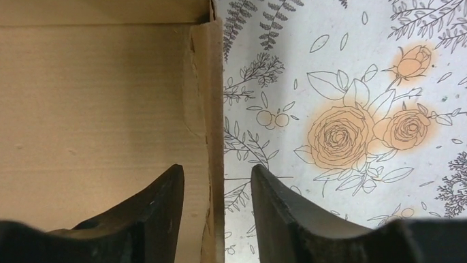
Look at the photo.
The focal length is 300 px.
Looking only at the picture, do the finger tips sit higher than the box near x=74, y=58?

No.

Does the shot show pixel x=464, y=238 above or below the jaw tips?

Below.

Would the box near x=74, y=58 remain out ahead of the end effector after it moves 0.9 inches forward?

Yes.

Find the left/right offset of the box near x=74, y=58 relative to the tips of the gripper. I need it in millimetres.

Left by 75 millimetres.

